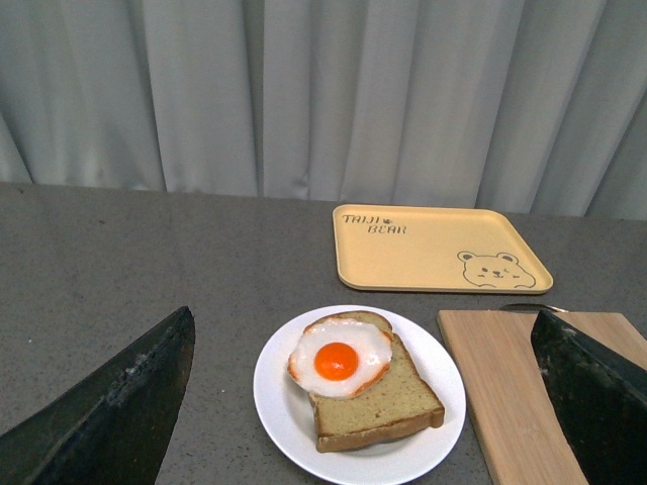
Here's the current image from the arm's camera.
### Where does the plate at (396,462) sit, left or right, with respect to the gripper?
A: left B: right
B

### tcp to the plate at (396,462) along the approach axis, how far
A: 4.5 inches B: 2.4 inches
A

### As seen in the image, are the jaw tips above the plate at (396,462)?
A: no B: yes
B

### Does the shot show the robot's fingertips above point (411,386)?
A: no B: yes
B

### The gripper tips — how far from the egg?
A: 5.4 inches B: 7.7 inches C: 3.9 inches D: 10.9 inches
D

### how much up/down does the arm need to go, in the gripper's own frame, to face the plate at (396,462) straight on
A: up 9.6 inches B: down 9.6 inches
B

